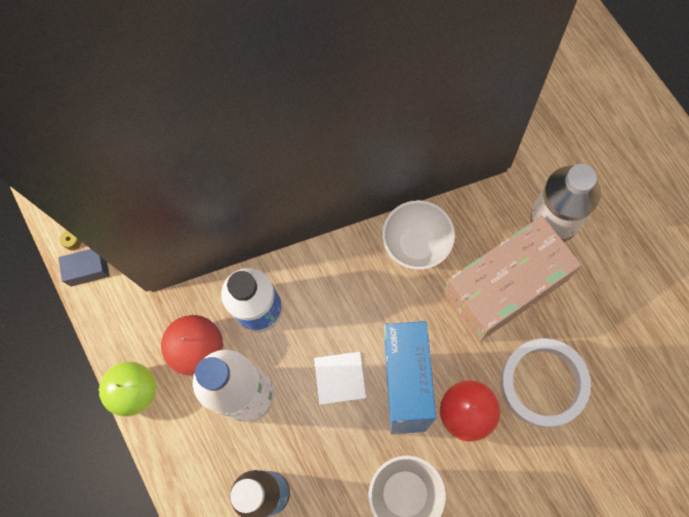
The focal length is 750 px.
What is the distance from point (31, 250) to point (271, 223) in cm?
130.3

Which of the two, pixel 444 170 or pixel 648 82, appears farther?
pixel 648 82

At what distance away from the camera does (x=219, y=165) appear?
66.1 cm

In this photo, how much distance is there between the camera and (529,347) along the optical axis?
843mm

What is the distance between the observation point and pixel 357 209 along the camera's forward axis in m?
0.879

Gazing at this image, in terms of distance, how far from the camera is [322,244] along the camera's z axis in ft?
3.006

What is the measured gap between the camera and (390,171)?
804 millimetres

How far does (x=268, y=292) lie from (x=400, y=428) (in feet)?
0.662

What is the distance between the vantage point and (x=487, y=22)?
58.3 centimetres

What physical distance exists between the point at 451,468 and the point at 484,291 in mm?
202

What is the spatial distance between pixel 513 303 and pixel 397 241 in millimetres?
167

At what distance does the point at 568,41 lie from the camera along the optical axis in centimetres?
97.8

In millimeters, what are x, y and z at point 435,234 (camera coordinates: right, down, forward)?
(111, -29, 906)

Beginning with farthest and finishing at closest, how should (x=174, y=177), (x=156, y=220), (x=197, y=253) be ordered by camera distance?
(x=197, y=253) > (x=156, y=220) > (x=174, y=177)

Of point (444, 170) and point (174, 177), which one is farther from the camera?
point (444, 170)

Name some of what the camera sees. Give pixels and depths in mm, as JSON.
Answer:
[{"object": "bottle", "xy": [252, 300], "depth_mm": 797}, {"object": "bowl", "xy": [418, 235], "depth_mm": 909}, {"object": "block", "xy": [82, 268], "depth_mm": 897}, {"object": "box", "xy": [511, 278], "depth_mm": 821}]

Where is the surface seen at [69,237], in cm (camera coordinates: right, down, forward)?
(-33.6, -2.6, 92.5)

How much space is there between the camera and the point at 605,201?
0.912 metres
